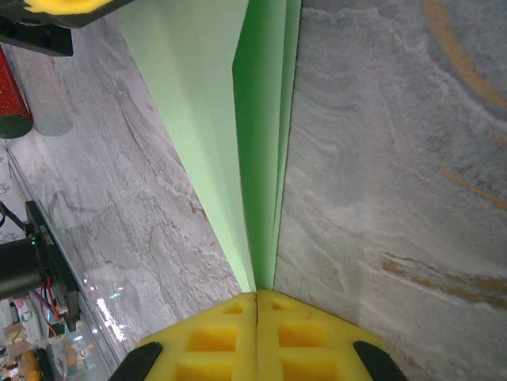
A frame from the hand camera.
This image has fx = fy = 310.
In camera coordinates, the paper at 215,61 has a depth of 3.5 inches.
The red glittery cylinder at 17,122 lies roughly 13.6 inches from the fingertips.
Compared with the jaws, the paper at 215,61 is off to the left.
